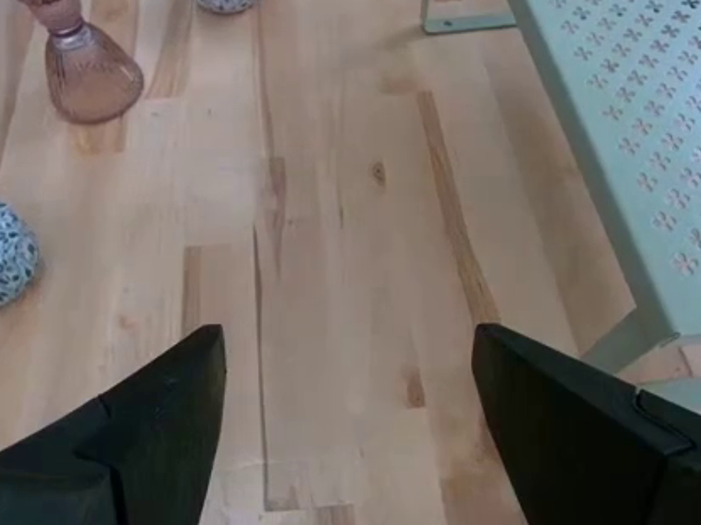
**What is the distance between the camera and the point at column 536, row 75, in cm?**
The depth is 41.0 centimeters.

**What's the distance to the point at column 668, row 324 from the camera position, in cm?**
About 17.3 centimeters from the camera.

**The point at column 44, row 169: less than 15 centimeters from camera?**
no

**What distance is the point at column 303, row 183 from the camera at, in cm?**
Roughly 36.0 centimeters.

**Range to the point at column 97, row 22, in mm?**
Somewhere near 432 millimeters.

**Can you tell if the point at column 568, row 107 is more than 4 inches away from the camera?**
yes

